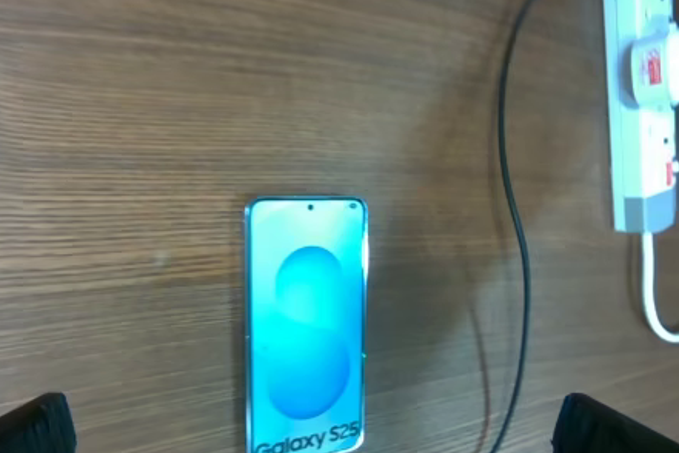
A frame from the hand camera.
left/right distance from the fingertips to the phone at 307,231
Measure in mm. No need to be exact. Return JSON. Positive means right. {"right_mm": -6}
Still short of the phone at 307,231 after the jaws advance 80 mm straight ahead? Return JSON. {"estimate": true}
